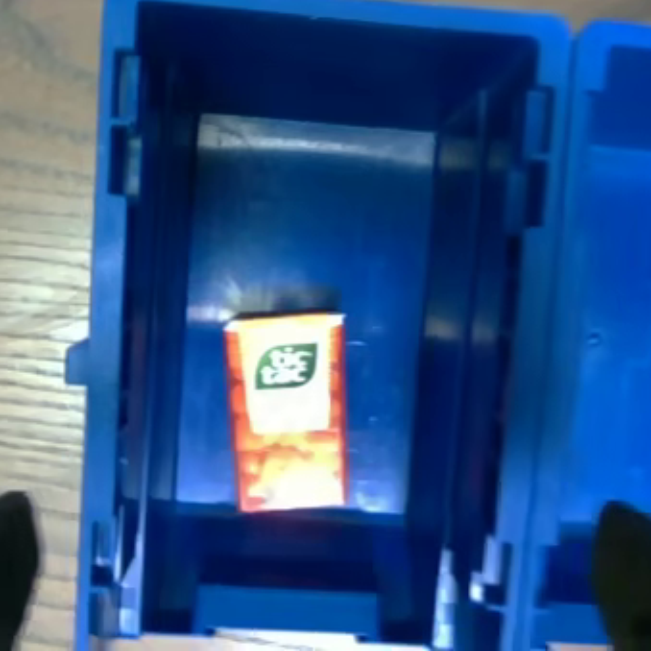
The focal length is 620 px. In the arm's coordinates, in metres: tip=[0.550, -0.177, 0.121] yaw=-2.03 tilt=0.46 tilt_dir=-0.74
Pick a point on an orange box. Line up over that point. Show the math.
Orange box: at (283, 346)
Going straight down, the gripper lands at: (280, 415)
Gap right in the picture ≈ 0.002 m
Gap up in the picture ≈ 0.021 m
Picture right, in the arm's axes = (cos(yaw), sin(yaw)) = (cos(-2.03), sin(-2.03)) = (-0.443, -0.896)
Picture up, in the arm's axes = (-sin(yaw), cos(yaw)) = (0.896, -0.443)
Move = gap right × picture right + gap up × picture up = 0.002 × (-0.443, -0.896) + 0.021 × (0.896, -0.443) = (0.018, -0.011) m
New position = tip + move = (0.550, -0.177) + (0.018, -0.011) = (0.568, -0.188) m
Distance to move = √(0.018² + (-0.011)²) = 0.021 m
Already lined up (within 0.02 m)? 0.021 ≥ 0.02, so no
